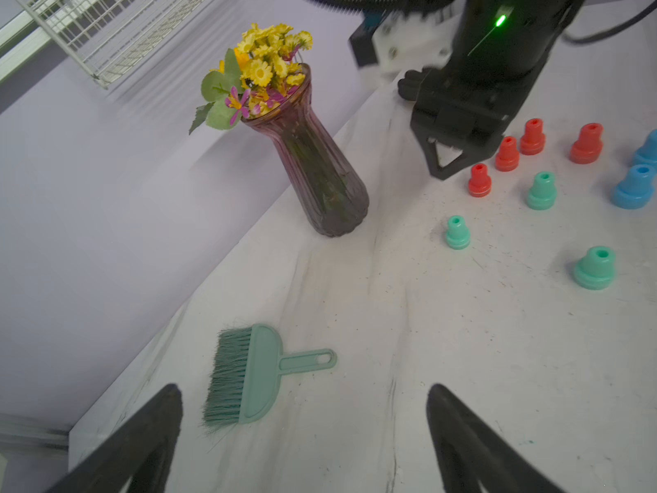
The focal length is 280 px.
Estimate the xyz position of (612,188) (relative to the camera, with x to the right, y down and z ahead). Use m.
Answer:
(0.303, -0.058, 0.322)

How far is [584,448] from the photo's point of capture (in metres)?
0.228

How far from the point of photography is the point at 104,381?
505mm

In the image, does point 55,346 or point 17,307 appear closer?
point 17,307

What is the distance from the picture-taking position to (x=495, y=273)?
0.322 m

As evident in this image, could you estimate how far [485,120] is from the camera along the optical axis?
19.6 centimetres

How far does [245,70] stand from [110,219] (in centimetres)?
32.1

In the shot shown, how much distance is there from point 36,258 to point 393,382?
0.517 meters

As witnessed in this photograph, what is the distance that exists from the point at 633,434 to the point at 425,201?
0.285 meters

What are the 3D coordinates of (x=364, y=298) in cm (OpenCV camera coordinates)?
(4.5, 6.4, 37.1)

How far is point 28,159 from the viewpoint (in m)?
0.332

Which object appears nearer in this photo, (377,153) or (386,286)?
(386,286)

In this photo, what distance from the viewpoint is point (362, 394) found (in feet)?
1.015

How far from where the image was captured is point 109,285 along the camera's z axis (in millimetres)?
452

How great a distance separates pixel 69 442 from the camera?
45.9 centimetres

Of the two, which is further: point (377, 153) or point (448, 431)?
point (377, 153)

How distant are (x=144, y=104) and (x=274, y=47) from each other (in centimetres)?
24.4

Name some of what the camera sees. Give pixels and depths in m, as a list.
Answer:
- brush (251, 375): 0.369 m
